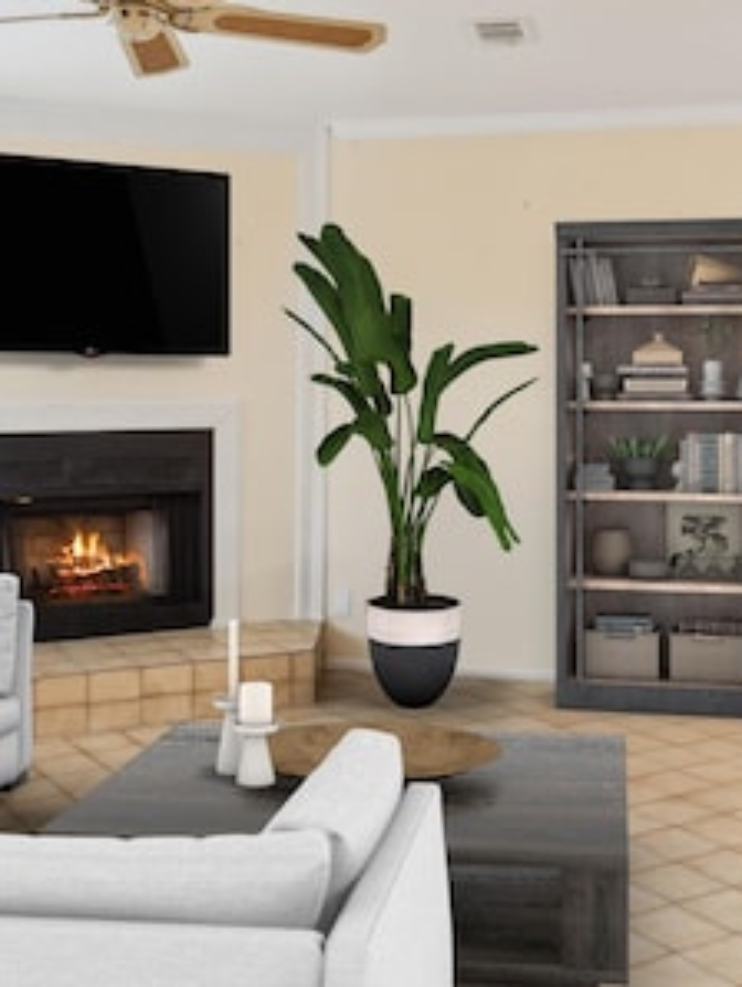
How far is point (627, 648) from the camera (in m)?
5.863
